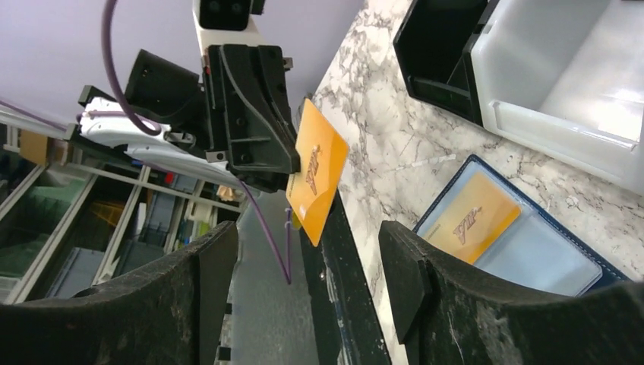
To line up with the gripper, the gold card at [481, 212] must be moved to the left in this image.
Side of the card holder at [538, 256] the gripper is on (as seen in the image): left
